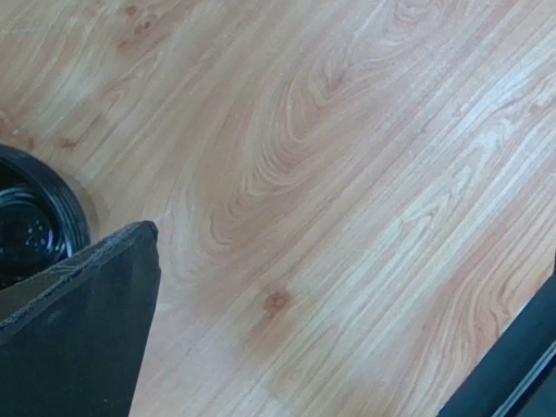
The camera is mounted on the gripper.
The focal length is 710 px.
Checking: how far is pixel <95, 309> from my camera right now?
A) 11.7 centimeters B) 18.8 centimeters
A) 11.7 centimeters
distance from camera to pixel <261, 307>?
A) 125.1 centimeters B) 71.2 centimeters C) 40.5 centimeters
C) 40.5 centimeters
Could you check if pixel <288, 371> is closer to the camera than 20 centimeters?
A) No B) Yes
A) No
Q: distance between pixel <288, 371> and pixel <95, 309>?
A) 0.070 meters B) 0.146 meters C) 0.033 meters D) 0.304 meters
D) 0.304 meters
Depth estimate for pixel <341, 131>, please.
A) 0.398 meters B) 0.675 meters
A) 0.398 meters
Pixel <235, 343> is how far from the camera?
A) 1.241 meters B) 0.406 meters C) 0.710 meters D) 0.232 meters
B) 0.406 meters
